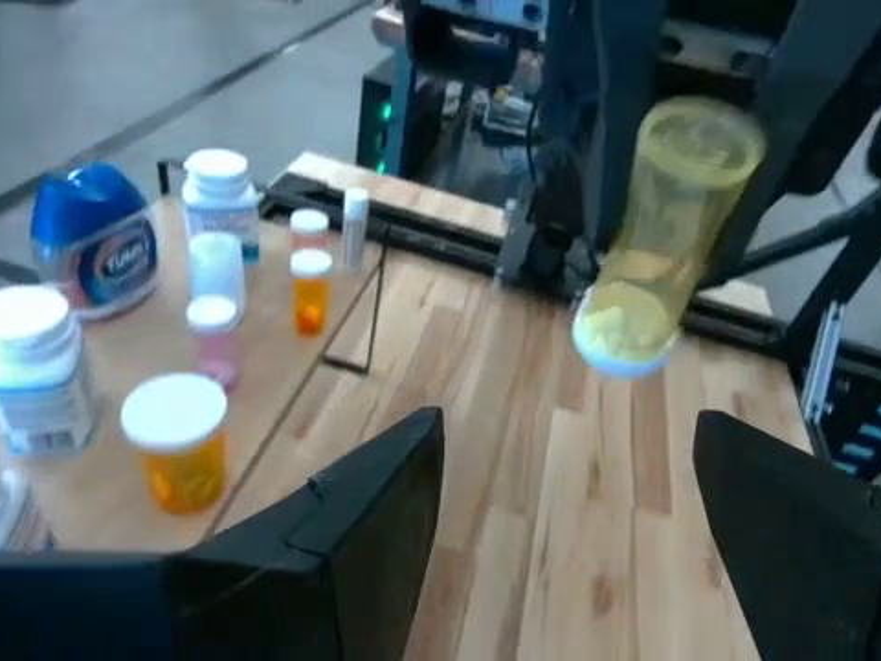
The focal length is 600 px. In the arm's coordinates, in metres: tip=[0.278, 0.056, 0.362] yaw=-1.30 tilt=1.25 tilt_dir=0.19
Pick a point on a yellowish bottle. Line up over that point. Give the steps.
Yellowish bottle: at (700, 140)
Where the gripper would land: below the image
Error right in the image ~ 0.019 m
Error up in the image ~ 0.058 m
Image right, in the arm's axes = (cos(yaw), sin(yaw)) = (cos(-1.30), sin(-1.30)) = (0.267, -0.964)
Image up, in the arm's axes = (-sin(yaw), cos(yaw)) = (0.964, 0.267)
Move = error right * image right + error up * image up = 0.019 * (0.267, -0.964) + 0.058 * (0.964, 0.267) = (0.061, -0.003) m
New position = tip + move = (0.278, 0.056) + (0.061, -0.003) = (0.339, 0.053) m
Length of the move = sqrt(0.061**2 + (-0.003)**2) = 0.061 m
Lined up before moving (within 0.02 m)? 0.061 >= 0.02, so no
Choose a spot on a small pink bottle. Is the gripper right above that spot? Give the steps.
Small pink bottle: at (211, 313)
Where the gripper would land: below the image
Error right in the image ~ -0.163 m
Error up in the image ~ 0.206 m
Image right, in the arm's axes = (cos(yaw), sin(yaw)) = (cos(-1.30), sin(-1.30)) = (0.267, -0.964)
Image up, in the arm's axes = (-sin(yaw), cos(yaw)) = (0.964, 0.267)
Move = error right * image right + error up * image up = -0.163 * (0.267, -0.964) + 0.206 * (0.964, 0.267) = (0.155, 0.212) m
New position = tip + move = (0.278, 0.056) + (0.155, 0.212) = (0.433, 0.268) m
Length of the move = sqrt(0.155**2 + 0.212**2) = 0.263 m
Lined up (within 0.02 m)? 0.263 >= 0.02, so no
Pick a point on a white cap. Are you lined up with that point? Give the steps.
White cap: at (178, 404)
Where the gripper would land: below the image
Error right in the image ~ -0.148 m
Error up in the image ~ 0.131 m
Image right, in the arm's axes = (cos(yaw), sin(yaw)) = (cos(-1.30), sin(-1.30)) = (0.267, -0.964)
Image up, in the arm's axes = (-sin(yaw), cos(yaw)) = (0.964, 0.267)
Move = error right * image right + error up * image up = -0.148 * (0.267, -0.964) + 0.131 * (0.964, 0.267) = (0.087, 0.178) m
New position = tip + move = (0.278, 0.056) + (0.087, 0.178) = (0.365, 0.234) m
Length of the move = sqrt(0.087**2 + 0.178**2) = 0.198 m
Lined up (within 0.02 m)? 0.198 >= 0.02, so no
